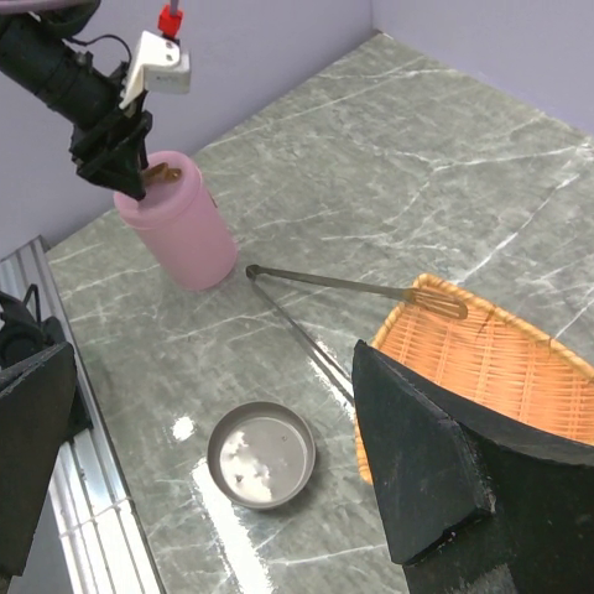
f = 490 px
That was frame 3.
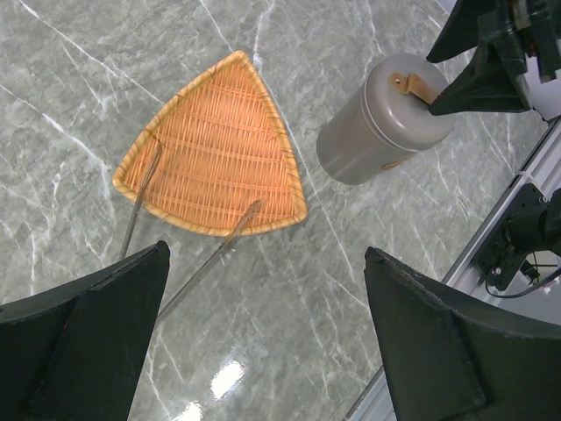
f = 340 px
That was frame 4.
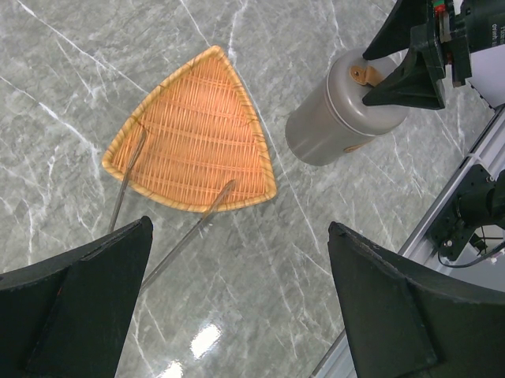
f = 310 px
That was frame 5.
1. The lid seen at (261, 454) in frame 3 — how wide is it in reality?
11.1 cm
